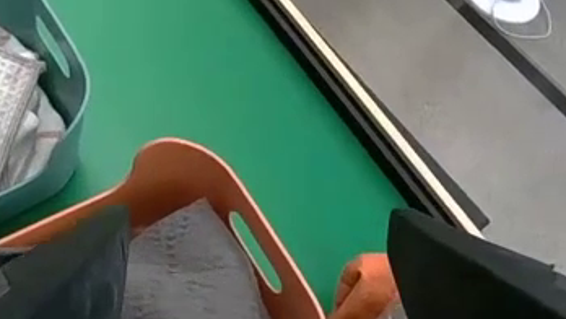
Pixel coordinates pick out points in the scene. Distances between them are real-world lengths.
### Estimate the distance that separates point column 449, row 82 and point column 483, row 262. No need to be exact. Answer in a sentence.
Between point column 449, row 82 and point column 483, row 262, the distance is 186cm.

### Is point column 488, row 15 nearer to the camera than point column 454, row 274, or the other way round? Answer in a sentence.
From the camera's viewpoint, the closer of point column 454, row 274 and point column 488, row 15 is point column 454, row 274.

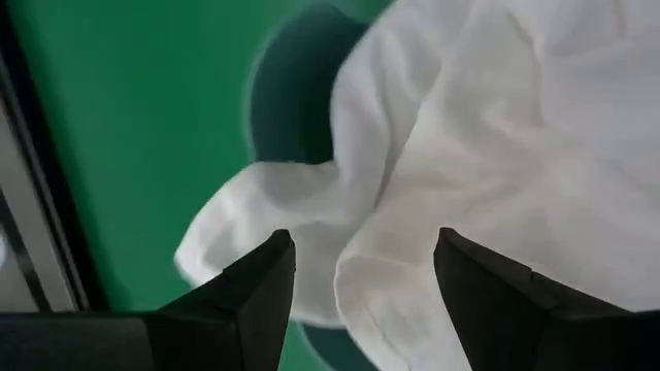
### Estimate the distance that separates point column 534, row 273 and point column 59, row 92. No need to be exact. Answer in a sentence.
Between point column 534, row 273 and point column 59, row 92, the distance is 37cm.

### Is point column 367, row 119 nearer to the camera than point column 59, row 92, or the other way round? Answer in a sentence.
From the camera's viewpoint, the closer of point column 59, row 92 and point column 367, row 119 is point column 367, row 119.

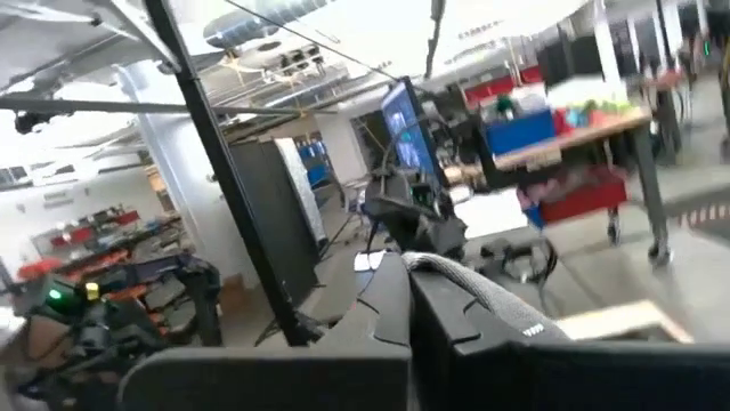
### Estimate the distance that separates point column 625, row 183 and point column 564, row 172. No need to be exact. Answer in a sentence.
Between point column 625, row 183 and point column 564, row 172, the distance is 49cm.

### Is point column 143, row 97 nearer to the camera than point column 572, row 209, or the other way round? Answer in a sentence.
From the camera's viewpoint, the closer of point column 572, row 209 and point column 143, row 97 is point column 572, row 209.

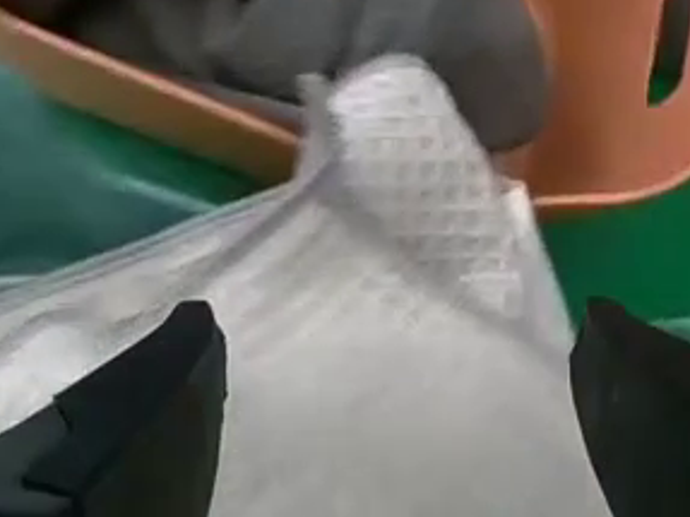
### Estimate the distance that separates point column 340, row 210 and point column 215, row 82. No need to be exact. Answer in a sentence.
Between point column 340, row 210 and point column 215, row 82, the distance is 8cm.

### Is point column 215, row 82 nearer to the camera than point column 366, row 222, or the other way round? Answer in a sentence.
From the camera's viewpoint, the closer of point column 366, row 222 and point column 215, row 82 is point column 366, row 222.

